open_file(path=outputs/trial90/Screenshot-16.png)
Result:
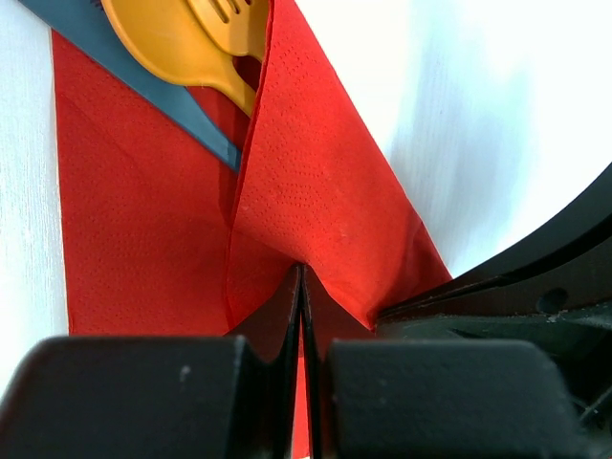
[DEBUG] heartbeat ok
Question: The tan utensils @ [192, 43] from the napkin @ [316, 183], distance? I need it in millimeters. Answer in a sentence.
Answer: The distance is about 58 millimeters.

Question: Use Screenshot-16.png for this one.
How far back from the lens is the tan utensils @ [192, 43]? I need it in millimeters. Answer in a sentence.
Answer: It's 103 millimeters away.

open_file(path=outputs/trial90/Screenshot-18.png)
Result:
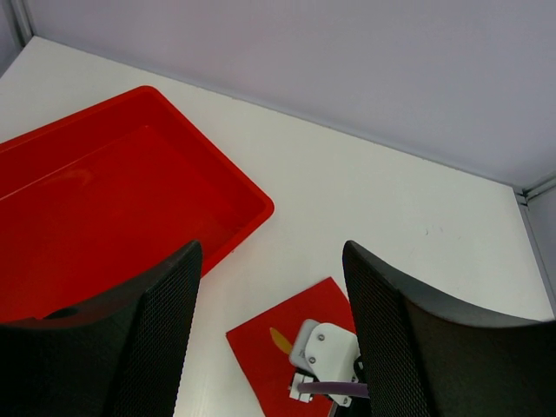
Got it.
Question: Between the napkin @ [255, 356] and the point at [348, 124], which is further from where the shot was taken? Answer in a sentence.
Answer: The farther one is the point at [348, 124].

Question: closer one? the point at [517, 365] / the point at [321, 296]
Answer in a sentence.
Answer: The point at [517, 365] sits closer.

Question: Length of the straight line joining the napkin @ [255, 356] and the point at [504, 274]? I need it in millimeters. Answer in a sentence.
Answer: That's roughly 567 millimeters.

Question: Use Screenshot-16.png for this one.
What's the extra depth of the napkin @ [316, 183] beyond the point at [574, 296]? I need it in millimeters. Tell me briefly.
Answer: Around 31 millimeters, I think.

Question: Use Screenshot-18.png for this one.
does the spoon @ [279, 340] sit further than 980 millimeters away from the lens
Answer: no

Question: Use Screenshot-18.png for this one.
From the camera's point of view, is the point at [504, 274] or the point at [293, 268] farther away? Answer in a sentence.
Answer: That's the point at [504, 274].

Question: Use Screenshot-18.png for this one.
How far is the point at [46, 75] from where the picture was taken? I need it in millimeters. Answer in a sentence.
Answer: I'd estimate 584 millimeters.

